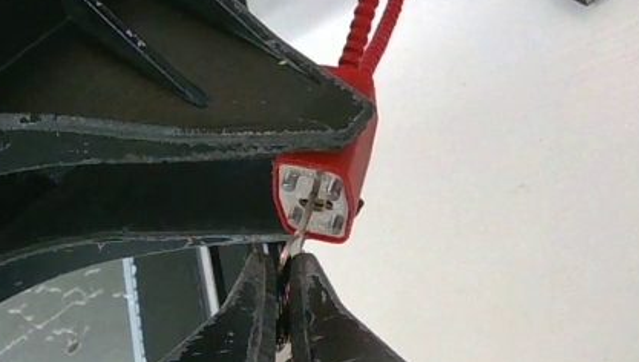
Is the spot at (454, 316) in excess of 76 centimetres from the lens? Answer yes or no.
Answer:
no
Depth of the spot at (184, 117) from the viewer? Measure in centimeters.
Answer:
14.4
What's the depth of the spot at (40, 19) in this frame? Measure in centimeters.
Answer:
15.2
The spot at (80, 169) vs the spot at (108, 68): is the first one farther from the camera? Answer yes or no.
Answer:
yes
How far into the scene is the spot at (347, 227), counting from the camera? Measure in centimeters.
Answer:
15.9
